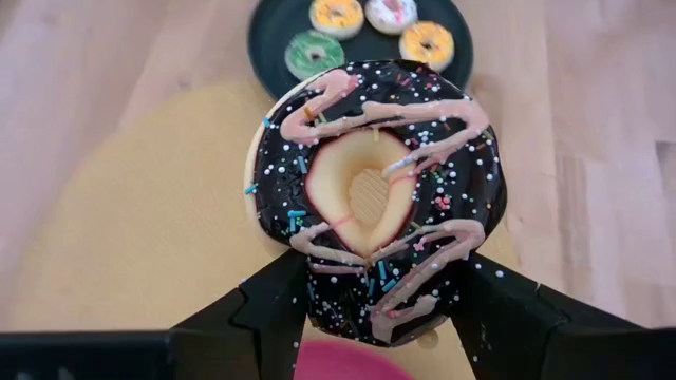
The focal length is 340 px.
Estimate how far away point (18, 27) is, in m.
0.311
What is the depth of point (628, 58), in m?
0.333
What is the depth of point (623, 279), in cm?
26.2
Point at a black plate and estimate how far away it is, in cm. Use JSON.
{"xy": [280, 20], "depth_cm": 30.6}
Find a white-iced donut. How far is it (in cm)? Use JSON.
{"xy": [399, 16], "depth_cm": 31.2}
